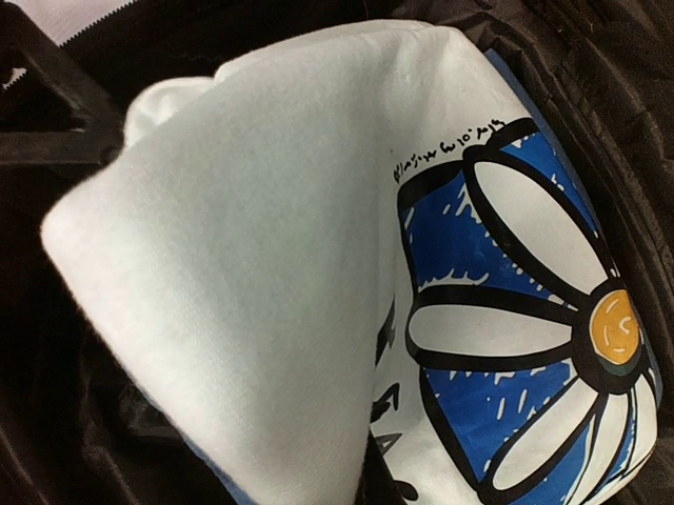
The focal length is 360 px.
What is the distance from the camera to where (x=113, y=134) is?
9.7cm

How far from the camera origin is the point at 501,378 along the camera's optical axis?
136mm

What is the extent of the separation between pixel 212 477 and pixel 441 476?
4.46 inches

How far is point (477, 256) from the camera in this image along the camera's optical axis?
0.141m

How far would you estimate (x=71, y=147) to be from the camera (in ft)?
0.296

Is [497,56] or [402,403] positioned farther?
[497,56]

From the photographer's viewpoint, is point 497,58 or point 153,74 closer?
point 153,74

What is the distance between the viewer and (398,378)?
14.1 centimetres

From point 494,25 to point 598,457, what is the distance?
0.237m

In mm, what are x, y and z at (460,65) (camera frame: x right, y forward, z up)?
(63, 149, 90)

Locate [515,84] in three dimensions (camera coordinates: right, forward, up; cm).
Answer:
(10.1, 16.3, 9.1)

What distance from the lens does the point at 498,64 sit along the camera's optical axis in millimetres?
163

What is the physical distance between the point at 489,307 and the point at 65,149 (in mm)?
167

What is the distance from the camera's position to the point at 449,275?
0.142 meters

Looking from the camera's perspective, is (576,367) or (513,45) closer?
(576,367)

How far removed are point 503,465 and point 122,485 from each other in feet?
0.600

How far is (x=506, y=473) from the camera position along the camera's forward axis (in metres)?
0.129

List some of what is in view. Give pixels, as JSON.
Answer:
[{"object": "white shirt", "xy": [242, 274]}]
